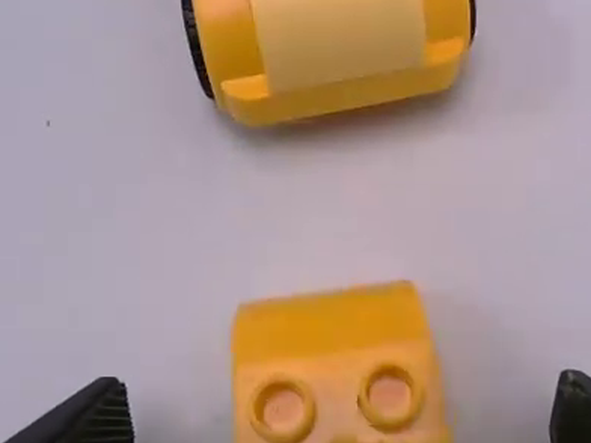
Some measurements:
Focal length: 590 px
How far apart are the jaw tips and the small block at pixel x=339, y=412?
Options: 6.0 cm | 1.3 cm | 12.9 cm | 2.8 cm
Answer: 1.3 cm
